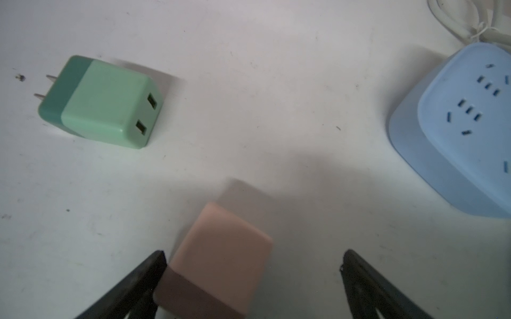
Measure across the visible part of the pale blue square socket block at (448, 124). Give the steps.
Real size ~ 9.7 cm
Endpoints: (448, 58), (448, 202)
Apparent size = 202 - 58 = 144 px
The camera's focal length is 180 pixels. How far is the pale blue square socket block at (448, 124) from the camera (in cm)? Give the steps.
Depth = focal length * real size / apparent size = 180 * 9.7 / 144 = 12.1 cm
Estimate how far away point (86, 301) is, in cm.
9.4
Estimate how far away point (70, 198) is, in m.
0.105
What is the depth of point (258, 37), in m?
0.156
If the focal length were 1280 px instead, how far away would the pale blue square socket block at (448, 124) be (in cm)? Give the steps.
Depth = focal length * real size / apparent size = 1280 * 9.7 / 144 = 86.2 cm
